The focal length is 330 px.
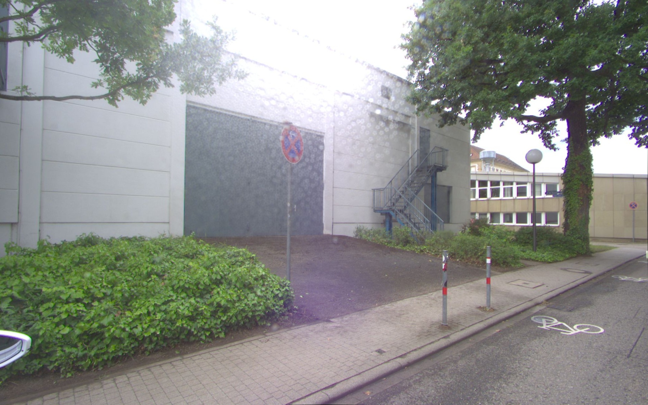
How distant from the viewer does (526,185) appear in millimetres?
31534

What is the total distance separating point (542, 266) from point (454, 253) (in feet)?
10.00

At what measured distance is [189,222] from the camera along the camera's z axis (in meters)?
10.7

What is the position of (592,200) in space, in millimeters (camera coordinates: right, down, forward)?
(10929, -331, 13488)

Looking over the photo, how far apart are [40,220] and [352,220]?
11040 millimetres

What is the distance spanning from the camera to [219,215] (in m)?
11.3

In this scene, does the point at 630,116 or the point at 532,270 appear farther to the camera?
the point at 630,116

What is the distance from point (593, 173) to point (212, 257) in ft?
49.9

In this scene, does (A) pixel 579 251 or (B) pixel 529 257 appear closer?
(B) pixel 529 257

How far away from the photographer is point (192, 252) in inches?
239

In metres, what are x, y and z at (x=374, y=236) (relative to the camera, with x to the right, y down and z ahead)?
(2.09, 1.11, 13.77)

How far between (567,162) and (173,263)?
15818 mm

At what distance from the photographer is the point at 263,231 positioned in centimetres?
1240

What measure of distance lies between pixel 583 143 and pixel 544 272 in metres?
7.44

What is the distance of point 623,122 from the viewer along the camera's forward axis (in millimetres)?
16647

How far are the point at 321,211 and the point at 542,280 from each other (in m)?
8.32

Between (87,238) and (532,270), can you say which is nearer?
(87,238)

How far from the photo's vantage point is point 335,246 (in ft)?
36.6

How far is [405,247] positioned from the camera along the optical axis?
11935 millimetres

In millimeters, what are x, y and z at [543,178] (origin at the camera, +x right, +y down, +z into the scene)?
(20079, -2646, 30341)

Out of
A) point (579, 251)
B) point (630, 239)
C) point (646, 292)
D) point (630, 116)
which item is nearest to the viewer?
point (646, 292)

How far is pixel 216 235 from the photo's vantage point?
36.8 ft

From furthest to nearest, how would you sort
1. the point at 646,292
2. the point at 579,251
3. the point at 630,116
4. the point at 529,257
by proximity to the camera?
the point at 630,116 → the point at 579,251 → the point at 529,257 → the point at 646,292
